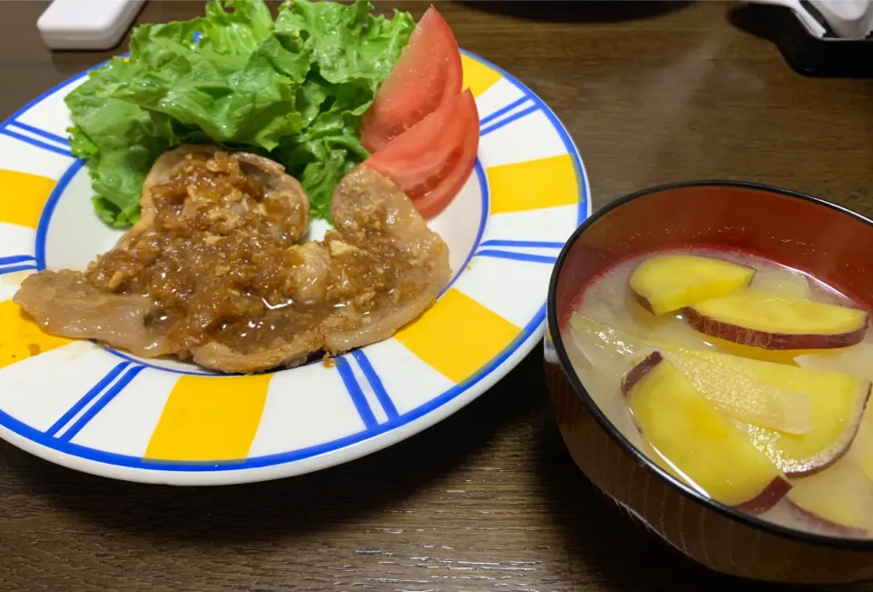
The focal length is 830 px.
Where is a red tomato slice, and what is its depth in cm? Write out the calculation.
Location: (414, 83)
Endpoints: (370, 150), (450, 30)
Apparent size = sqrt((450 - 370)**2 + (150 - 30)**2) = 144 px
Actual size ~ 5.5 cm
Depth = focal length * actual size / apparent size = 830 * 5.5 / 144 = 31.7 cm
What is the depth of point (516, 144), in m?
0.309
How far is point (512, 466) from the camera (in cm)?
23.5
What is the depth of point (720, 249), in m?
0.226
